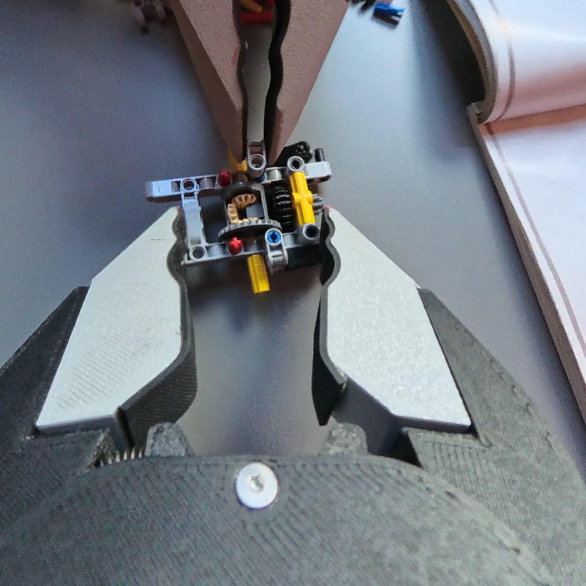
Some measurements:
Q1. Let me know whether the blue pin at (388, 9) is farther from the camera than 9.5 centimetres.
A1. Yep

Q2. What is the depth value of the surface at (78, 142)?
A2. About 16.8 centimetres

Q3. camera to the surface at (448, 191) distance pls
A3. About 17.5 centimetres

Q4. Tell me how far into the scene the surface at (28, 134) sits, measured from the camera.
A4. About 16.7 centimetres

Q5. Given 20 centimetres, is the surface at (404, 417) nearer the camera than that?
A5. Yep

